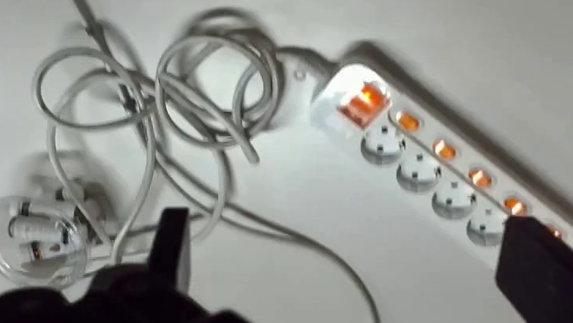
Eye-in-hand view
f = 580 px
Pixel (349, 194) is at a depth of 59 cm.
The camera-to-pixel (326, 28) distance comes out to 53 cm.
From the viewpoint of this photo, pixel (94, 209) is 63 cm away.
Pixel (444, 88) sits 54 cm from the camera.
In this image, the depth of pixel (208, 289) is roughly 67 cm.
